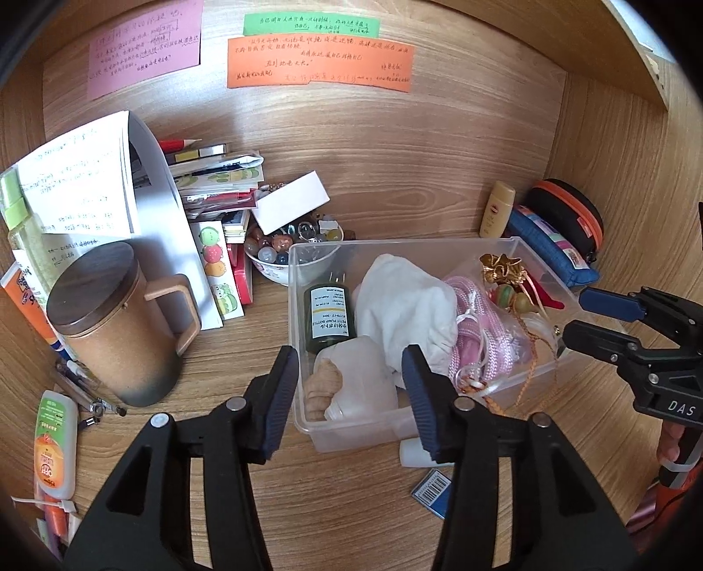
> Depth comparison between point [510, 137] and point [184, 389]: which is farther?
point [510, 137]
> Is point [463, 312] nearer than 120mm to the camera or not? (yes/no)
no
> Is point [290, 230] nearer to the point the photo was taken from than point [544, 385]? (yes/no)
no
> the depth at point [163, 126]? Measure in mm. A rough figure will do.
203mm
